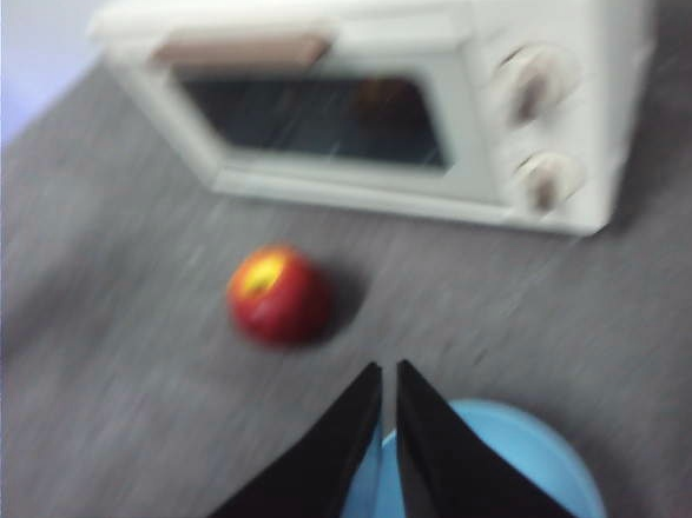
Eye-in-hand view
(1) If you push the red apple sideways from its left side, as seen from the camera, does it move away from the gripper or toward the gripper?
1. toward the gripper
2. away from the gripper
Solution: 1.
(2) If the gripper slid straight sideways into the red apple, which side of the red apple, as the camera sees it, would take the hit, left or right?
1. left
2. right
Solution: 2.
